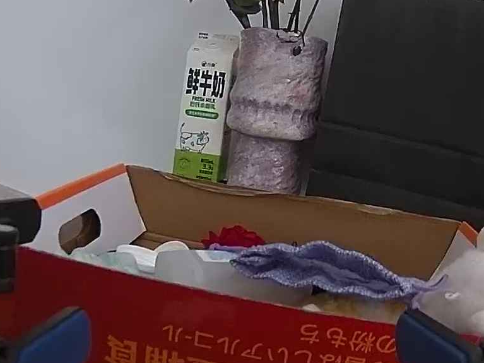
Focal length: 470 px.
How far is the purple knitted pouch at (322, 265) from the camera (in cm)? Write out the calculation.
True span ≈ 2.3 cm
Endpoints: (319, 292), (325, 242)
Span in pixels = √((325 - 319)² + (292 - 242)²) = 50 px
Distance from the camera = focal length · true span / span in pixels = 470 · 2.3 / 50 = 21.6 cm
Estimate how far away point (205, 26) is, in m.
0.773
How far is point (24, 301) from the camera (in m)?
0.226
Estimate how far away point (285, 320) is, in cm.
20.3
